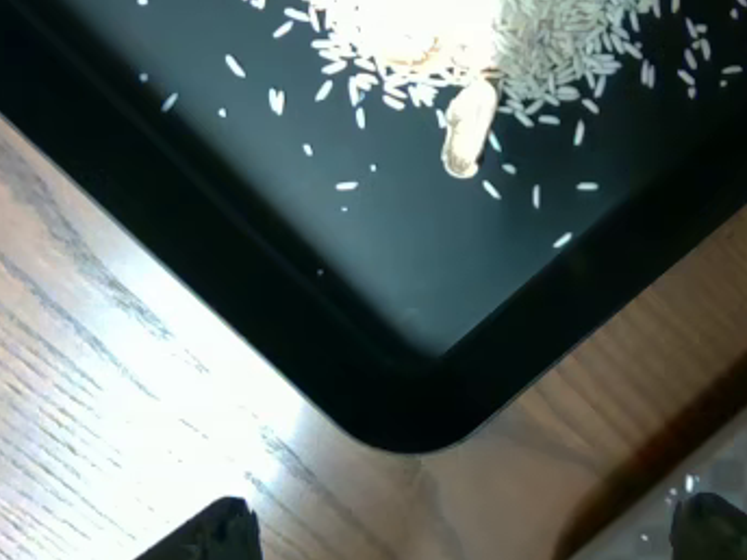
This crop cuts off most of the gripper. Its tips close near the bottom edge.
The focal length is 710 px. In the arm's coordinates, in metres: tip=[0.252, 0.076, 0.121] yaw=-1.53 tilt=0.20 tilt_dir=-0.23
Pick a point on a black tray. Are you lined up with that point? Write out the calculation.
Black tray: at (409, 300)
Where the gripper would land: (436, 282)
Offset right in the picture ≈ -0.008 m
Offset up in the picture ≈ -0.006 m
Picture right, in the arm's axes = (cos(yaw), sin(yaw)) = (cos(-1.53), sin(-1.53)) = (0.041, -0.999)
Picture up, in the arm's axes = (-sin(yaw), cos(yaw)) = (0.999, 0.041)
Move = offset right * picture right + offset up * picture up = -0.008 * (0.041, -0.999) + (-0.006) * (0.999, 0.041) = (-0.006, 0.008) m
Target = tip + move = (0.252, 0.076) + (-0.006, 0.008) = (0.246, 0.084) m
Distance to move = sqrt((-0.006)^2 + 0.008^2) = 0.010 m
Lined up (within 0.02 m)? 0.010 < 0.02, so yes
